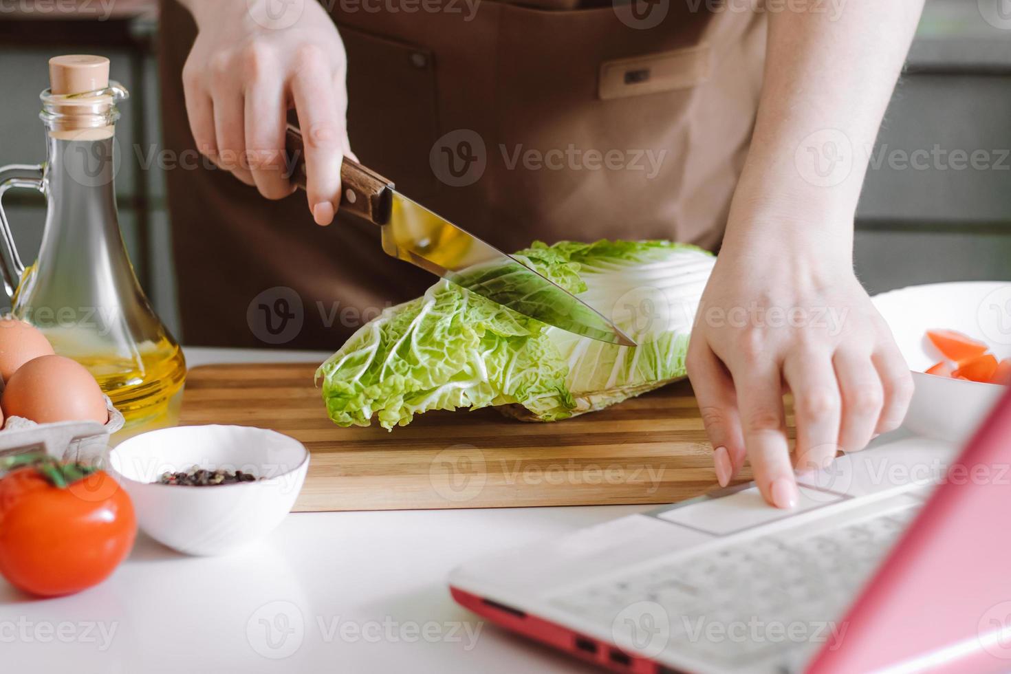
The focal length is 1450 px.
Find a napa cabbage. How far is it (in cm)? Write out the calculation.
Pixel: (523, 346)
Edges: (322, 392), (699, 298)
Size in pixels = √((699 − 322)² + (392 − 298)²) = 389 px
Actual size ≈ 26.7 cm
Distance = focal length × actual size ÷ size in pixels = 1450 × 26.7 ÷ 389 = 99.5 cm
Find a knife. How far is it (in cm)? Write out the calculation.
Pixel: (455, 253)
Edges: (285, 146), (634, 344)
Size in pixels = √((634 − 285)² + (344 − 146)²) = 401 px
Actual size ≈ 26.7 cm
Distance = focal length × actual size ÷ size in pixels = 1450 × 26.7 ÷ 401 = 96.5 cm
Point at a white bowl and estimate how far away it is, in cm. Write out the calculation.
Pixel: (210, 502)
Edges: (122, 484), (303, 480)
Size in pixels = √((303 − 122)² + (484 − 480)²) = 181 px
Actual size ≈ 10.2 cm
Distance = focal length × actual size ÷ size in pixels = 1450 × 10.2 ÷ 181 = 81.7 cm
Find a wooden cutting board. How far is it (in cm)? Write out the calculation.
Pixel: (467, 449)
Edges: (184, 420), (746, 477)
Size in pixels = √((746 − 184)² + (477 − 420)²) = 565 px
Actual size ≈ 37.7 cm
Distance = focal length × actual size ÷ size in pixels = 1450 × 37.7 ÷ 565 = 96.8 cm
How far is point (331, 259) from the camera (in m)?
1.286
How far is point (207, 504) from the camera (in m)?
0.793
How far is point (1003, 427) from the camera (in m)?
0.573
